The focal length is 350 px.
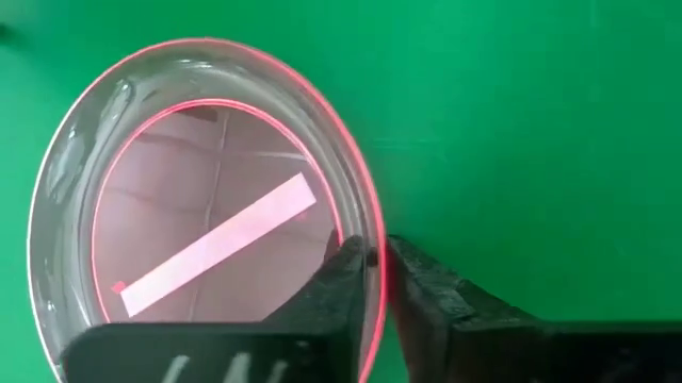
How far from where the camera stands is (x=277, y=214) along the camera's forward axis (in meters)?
0.125

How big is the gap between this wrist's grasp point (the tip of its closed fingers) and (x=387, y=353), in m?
0.032

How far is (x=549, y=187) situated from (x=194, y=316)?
5.19 inches

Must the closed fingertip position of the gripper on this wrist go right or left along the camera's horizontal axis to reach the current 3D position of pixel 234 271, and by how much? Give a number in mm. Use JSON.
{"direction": "left", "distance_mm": 51}

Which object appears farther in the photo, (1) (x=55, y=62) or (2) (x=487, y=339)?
(1) (x=55, y=62)

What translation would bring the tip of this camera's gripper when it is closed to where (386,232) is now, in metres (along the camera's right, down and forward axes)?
(0.004, -0.007, 0.004)

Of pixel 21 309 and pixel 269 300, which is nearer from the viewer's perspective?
pixel 269 300

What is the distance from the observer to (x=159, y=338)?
0.111ft

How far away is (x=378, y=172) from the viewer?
0.379 ft

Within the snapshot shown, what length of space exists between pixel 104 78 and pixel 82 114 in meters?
0.020

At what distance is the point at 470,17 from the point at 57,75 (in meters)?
0.188

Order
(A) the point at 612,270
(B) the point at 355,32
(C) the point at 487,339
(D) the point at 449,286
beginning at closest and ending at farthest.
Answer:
1. (C) the point at 487,339
2. (D) the point at 449,286
3. (A) the point at 612,270
4. (B) the point at 355,32

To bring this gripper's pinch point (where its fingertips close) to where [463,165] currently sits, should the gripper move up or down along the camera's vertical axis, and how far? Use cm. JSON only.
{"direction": "up", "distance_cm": 2.8}

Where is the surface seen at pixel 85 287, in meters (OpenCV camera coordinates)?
(-0.114, 0.041, 0.151)

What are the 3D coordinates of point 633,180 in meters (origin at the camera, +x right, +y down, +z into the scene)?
(0.080, -0.004, 0.094)

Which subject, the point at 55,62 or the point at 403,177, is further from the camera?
the point at 55,62

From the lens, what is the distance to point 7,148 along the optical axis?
17.4 cm

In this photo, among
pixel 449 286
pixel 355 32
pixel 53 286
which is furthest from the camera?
pixel 53 286

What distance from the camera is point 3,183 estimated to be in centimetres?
17.4

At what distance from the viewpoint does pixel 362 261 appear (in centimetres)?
9.0

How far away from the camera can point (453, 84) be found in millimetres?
109

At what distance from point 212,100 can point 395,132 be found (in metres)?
0.073

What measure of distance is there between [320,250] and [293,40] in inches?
3.03

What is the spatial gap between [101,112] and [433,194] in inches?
5.71

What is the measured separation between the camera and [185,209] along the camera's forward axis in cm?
13.7

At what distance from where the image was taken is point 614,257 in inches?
3.73

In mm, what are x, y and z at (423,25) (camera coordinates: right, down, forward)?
(26, -56, 112)
